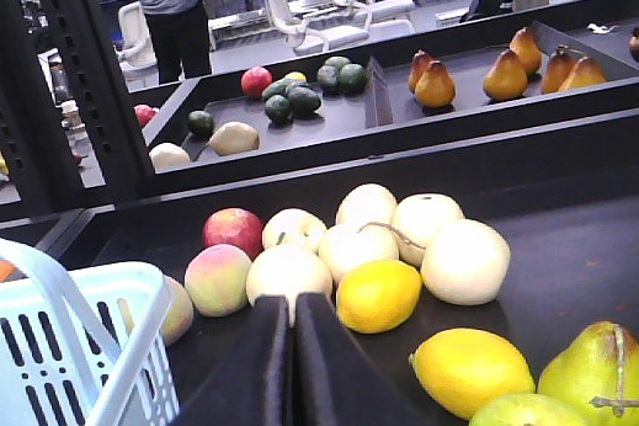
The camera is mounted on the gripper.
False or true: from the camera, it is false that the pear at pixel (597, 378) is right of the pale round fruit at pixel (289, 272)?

False

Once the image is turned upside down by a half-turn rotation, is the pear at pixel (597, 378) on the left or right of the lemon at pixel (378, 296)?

Left

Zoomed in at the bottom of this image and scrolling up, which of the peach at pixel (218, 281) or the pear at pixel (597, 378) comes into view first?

The pear

